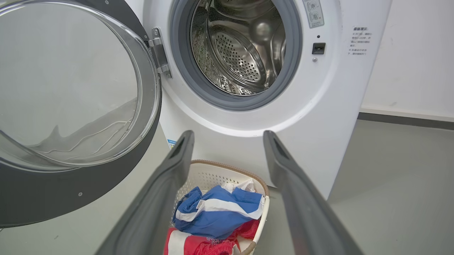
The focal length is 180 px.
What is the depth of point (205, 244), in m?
0.365
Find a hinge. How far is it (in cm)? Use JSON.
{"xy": [159, 53], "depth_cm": 51.0}
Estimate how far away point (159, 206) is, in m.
0.068
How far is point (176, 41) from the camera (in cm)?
47.6
